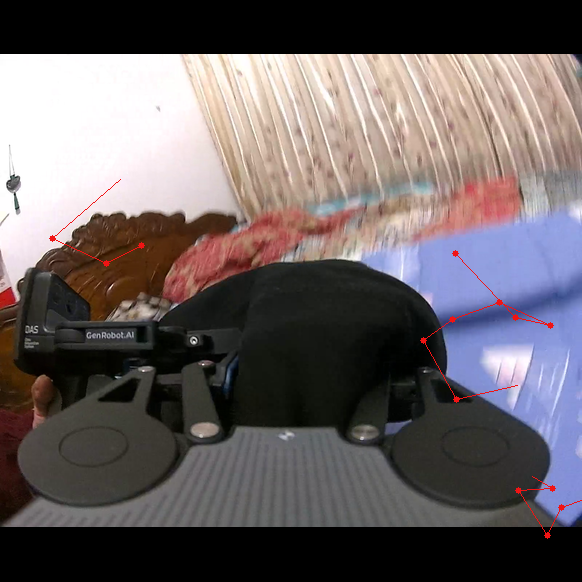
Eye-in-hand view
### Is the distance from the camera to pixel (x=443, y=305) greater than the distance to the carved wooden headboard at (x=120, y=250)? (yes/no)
no

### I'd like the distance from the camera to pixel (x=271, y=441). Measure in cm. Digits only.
5.3

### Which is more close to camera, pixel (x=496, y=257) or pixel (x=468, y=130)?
pixel (x=496, y=257)

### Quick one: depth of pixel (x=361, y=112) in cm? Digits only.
105.9

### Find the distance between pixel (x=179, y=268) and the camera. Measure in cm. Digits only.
119.7

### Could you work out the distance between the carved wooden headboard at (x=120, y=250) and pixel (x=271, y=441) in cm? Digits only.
131.9

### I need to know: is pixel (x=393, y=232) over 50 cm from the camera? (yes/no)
yes

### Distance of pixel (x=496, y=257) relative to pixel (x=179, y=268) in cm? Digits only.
119.7

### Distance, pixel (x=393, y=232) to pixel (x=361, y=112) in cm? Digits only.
75.9

